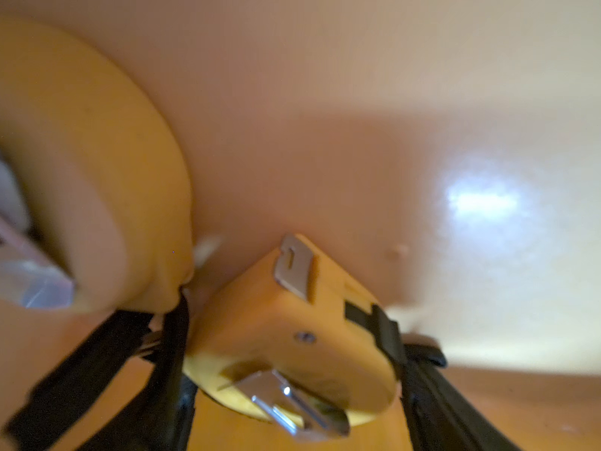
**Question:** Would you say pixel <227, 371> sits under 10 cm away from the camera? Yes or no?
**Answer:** yes

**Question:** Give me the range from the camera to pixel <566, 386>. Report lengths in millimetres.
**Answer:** 99 mm

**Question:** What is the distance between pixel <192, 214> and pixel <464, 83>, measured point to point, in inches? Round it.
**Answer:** 3 in

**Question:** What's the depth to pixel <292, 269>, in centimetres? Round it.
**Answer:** 6 cm

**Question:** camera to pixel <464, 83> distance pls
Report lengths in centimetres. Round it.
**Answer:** 5 cm

